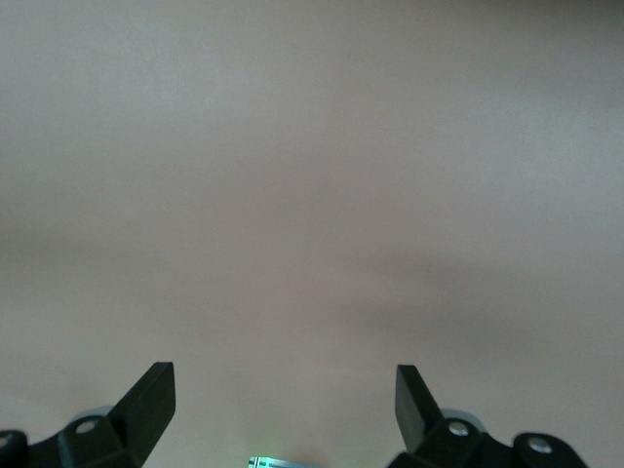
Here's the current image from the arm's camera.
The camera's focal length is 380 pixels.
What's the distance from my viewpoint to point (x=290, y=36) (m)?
around 0.529 m
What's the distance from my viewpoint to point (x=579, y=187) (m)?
around 0.575 m
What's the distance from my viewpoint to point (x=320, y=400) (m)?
around 0.658 m
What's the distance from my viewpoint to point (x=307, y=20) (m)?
around 0.524 m
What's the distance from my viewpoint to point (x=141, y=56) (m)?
around 0.535 m
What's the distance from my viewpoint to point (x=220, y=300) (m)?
around 0.616 m
